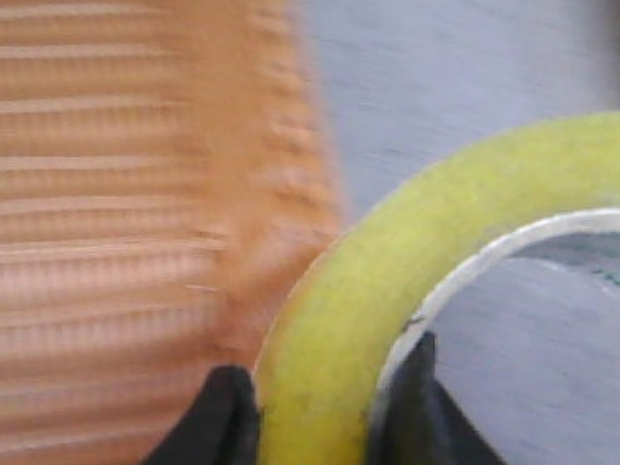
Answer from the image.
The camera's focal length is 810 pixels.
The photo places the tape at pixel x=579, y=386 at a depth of 33.3 centimetres.
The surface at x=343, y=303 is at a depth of 11.5 centimetres.
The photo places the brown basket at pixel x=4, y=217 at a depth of 31.0 centimetres.
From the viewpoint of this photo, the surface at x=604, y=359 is 34.0 centimetres away.
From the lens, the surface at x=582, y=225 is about 12.1 centimetres away.
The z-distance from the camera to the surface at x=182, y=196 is 32.4 centimetres.
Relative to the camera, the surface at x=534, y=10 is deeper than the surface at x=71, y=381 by 13.1 centimetres.
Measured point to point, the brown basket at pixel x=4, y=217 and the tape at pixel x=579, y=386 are 23.8 centimetres apart.
